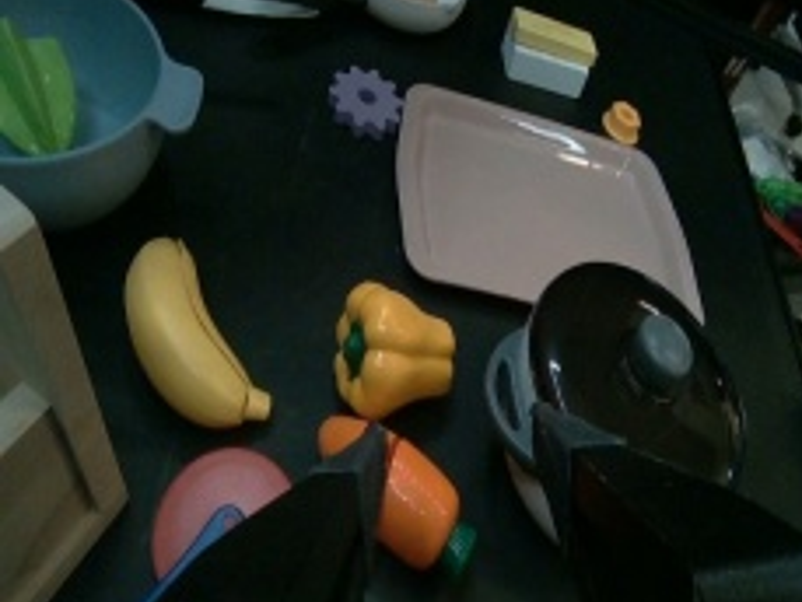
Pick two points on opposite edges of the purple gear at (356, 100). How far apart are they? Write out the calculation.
True size: about 5.1 cm
Edges: (332, 97), (401, 108)
Size in the image = sqrt((401 - 332)^2 + (108 - 97)^2) = 70 px
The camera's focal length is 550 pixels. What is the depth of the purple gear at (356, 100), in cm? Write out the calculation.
Depth = focal length * true size / size in the image = 550 * 5.1 / 70 = 40.1 cm
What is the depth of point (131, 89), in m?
0.309
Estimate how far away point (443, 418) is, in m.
0.317
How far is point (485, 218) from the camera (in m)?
0.398
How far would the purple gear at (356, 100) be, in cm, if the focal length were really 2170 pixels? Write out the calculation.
Depth = focal length * true size / size in the image = 2170 * 5.1 / 70 = 158.1 cm
